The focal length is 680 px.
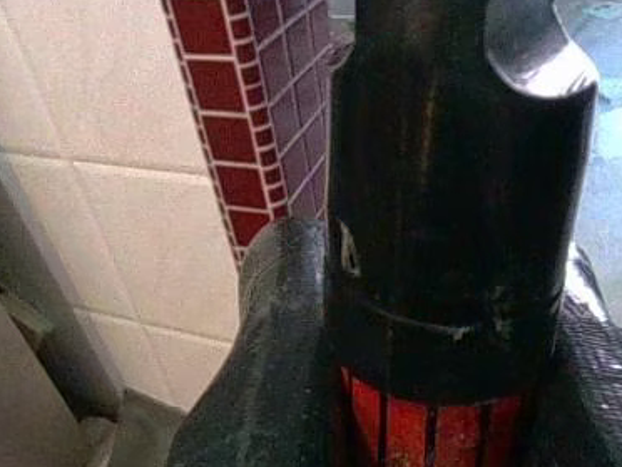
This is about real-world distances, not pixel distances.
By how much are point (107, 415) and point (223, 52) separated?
653 millimetres

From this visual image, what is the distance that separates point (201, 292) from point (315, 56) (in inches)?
10.61

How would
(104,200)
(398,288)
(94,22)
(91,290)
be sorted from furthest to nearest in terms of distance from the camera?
(91,290), (104,200), (94,22), (398,288)

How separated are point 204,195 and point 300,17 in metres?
0.174

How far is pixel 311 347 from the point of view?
69 mm

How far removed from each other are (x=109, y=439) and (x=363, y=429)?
36.00 inches

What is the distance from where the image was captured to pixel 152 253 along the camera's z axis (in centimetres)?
71.4

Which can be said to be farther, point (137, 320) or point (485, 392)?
point (137, 320)

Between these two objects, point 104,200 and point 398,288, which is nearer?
point 398,288

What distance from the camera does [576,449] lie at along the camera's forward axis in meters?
0.059

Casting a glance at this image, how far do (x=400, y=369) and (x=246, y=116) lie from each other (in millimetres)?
488

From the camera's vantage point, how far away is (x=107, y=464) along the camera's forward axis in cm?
88.8

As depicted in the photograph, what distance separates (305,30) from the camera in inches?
23.16

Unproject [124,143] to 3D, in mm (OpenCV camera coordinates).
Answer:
(-164, -80, 624)

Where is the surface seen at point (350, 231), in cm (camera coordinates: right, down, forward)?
(0.4, 0.0, 6.0)

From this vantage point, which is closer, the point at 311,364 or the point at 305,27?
the point at 311,364

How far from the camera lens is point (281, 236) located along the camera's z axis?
0.093 metres

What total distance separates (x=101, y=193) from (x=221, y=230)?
0.135 meters

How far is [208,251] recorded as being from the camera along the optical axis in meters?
0.671

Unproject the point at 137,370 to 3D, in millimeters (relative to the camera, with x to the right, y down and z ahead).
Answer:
(-220, 176, 896)

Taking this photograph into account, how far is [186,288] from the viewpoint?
72.9cm

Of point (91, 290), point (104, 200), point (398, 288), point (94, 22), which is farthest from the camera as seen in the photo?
point (91, 290)

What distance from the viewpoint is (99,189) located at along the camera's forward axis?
0.687 m
